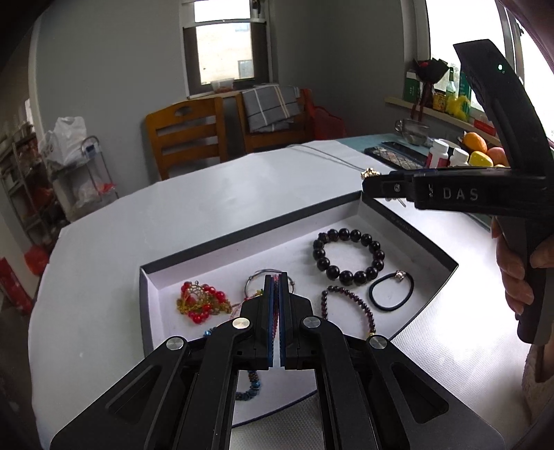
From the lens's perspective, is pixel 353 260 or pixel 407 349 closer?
pixel 407 349

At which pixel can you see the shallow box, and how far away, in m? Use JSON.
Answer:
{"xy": [249, 239], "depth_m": 0.235}

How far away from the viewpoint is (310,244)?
0.846 feet

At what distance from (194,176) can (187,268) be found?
29.4cm

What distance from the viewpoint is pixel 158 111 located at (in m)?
0.841

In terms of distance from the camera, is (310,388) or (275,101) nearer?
(310,388)

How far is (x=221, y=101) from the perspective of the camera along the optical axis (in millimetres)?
903

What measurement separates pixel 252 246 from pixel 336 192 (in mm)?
192

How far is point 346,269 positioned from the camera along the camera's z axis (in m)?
0.225

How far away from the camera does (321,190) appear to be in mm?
362

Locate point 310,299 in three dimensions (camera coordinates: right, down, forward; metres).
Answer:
(0.032, 0.069, 0.199)

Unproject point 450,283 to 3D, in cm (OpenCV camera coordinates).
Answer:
(21.5, 6.7, 19.1)

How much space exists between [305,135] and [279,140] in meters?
0.154

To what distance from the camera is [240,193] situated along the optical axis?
36.9 cm

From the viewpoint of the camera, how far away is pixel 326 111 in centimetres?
105.3

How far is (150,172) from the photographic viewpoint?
103.5cm

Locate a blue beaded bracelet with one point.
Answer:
(253,388)

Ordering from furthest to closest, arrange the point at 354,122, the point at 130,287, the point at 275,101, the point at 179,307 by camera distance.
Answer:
the point at 354,122
the point at 275,101
the point at 130,287
the point at 179,307

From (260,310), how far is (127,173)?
1.245 m
